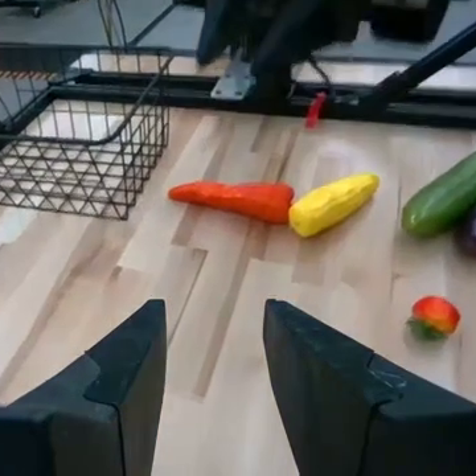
Is the width of the yellow corn cob larger than 53 mm? -> No.
Measured against the yellow corn cob, does the orange carrot sit left or right in the frame? -> left
With the wrist camera held in place, toward which side should the green cucumber be moved to centre it horizontally in the image? -> left
